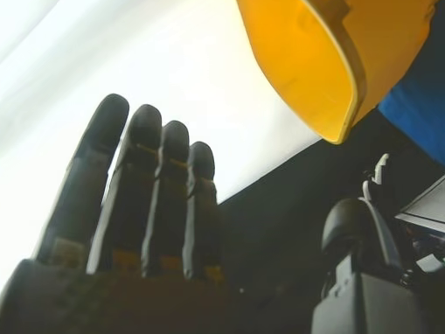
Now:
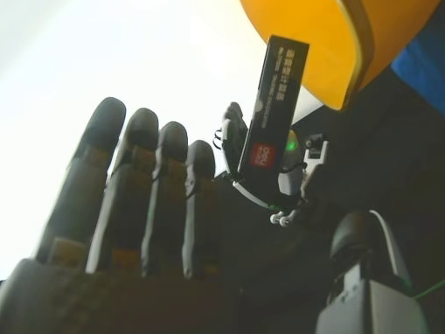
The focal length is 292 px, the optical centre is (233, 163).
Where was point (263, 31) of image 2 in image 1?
[269, 72]
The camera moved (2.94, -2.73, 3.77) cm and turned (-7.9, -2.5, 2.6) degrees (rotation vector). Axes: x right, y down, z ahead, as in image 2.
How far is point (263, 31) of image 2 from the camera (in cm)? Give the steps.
Match in image 1: (269, 72)
Lens distortion: small
With the camera's turn undone = (269, 72) rotated by (7.9, 2.5, -2.6) degrees = (279, 23)
Parallax in x = 279 - 263 = 16 px
Pixels from centre = 279 - 233 = 46 px
Depth = (focal length · move right - pixels from centre · move ahead) / parallax = (292 · 2.94 - 46 · 3.77) / 16 = (858.48 - 173.42) / 16 = 685.06 / 16 = 42.8 cm
